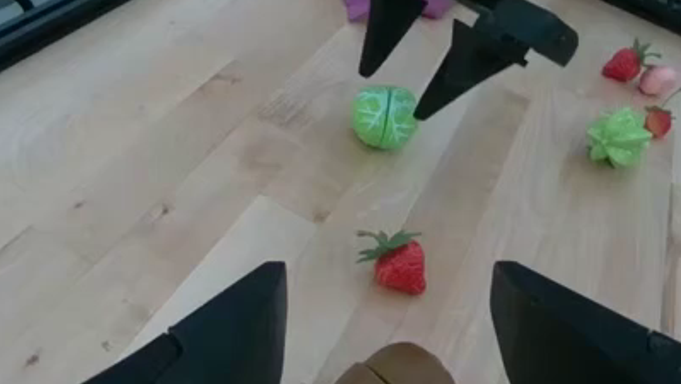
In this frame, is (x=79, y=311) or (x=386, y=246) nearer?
(x=79, y=311)

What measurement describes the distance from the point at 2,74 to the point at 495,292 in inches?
16.03

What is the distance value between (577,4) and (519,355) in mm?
692

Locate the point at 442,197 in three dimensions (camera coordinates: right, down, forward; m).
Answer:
(0.076, 0.004, 0.409)

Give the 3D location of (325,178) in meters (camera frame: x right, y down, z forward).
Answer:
(-0.011, -0.010, 0.397)

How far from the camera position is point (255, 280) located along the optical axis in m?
0.095

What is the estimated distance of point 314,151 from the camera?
16.25 inches

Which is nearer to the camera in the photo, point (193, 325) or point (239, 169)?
point (193, 325)

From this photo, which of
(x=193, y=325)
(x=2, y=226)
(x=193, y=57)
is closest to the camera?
(x=193, y=325)

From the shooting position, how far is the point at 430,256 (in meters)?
0.370

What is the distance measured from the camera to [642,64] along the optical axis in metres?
0.583

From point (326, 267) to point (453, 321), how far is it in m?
0.085

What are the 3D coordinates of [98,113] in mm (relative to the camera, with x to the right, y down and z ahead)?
(-170, -55, 389)

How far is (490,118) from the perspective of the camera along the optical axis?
1.596 ft

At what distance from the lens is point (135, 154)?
1.221ft

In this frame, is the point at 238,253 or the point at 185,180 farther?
the point at 185,180

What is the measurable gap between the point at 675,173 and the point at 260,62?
381 millimetres

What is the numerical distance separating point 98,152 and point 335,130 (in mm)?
171

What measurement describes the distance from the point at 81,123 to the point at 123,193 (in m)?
0.070

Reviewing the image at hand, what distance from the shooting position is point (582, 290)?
0.380 metres

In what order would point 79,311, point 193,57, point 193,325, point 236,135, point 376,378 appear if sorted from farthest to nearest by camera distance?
1. point 193,57
2. point 236,135
3. point 79,311
4. point 376,378
5. point 193,325

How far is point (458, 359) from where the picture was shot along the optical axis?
1.064 ft

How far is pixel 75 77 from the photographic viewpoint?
406 millimetres
